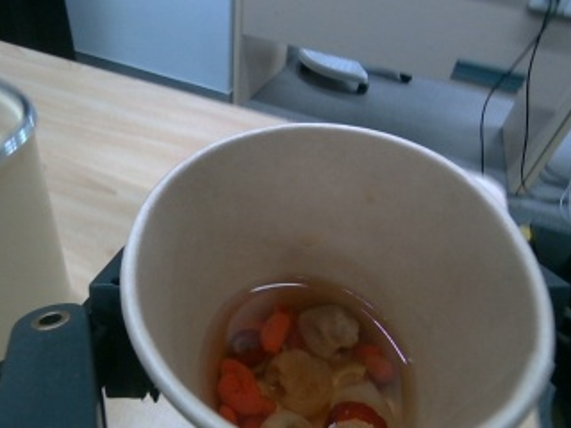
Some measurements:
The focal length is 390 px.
Of the paper cup at pixel (336, 268) and pixel (334, 31), which has the smaller depth? Tell me briefly. Answer: The paper cup at pixel (336, 268) is nearer.
Of pixel (59, 182) and pixel (95, 34), which has the smaller depth? Tell me briefly. Answer: Pixel (59, 182) is nearer.
Of pixel (521, 43) and pixel (11, 70), which has the smaller depth? Tell me briefly. Answer: Pixel (11, 70) is nearer.
Of pixel (79, 211) and pixel (541, 131), which has the smaller depth? Tell me briefly. Answer: Pixel (79, 211) is nearer.
Not the pixel distance, the real one: how far is pixel (334, 31) from the paper cup at pixel (336, 268)? Tell me briefly. Answer: Around 139 centimetres.
